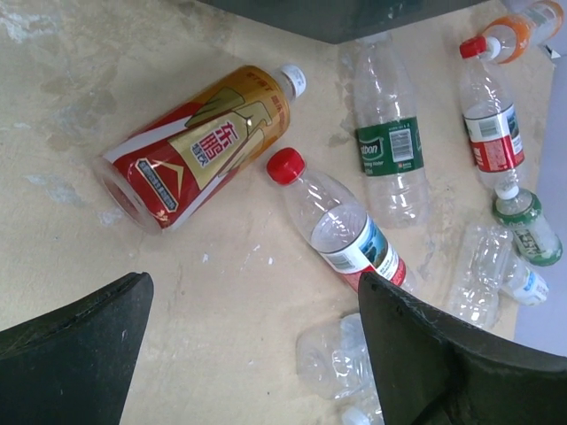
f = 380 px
Query: How far is the point at (317, 299) from the point at (96, 126) (millimetres)? No need to be exact.
Result: 278 mm
Query: Tell me the distance from the viewpoint to the point at (144, 284). [millimetres] No need to be exact.
Result: 138 mm
Query: What depth does the camera see the point at (187, 82) at (millimetres)? No need to be exact.
Result: 314 mm
Query: depth from camera for the point at (144, 144)
[millimetres] No need to be exact.
Result: 237 mm
Query: Find the depth of the point at (334, 351). [millimetres] No need to be exact.
Result: 417 mm
Query: Tell me if the point at (176, 362) is beyond 530 mm from the camera. Write 1 for yes and 0 for no.
Result: 0
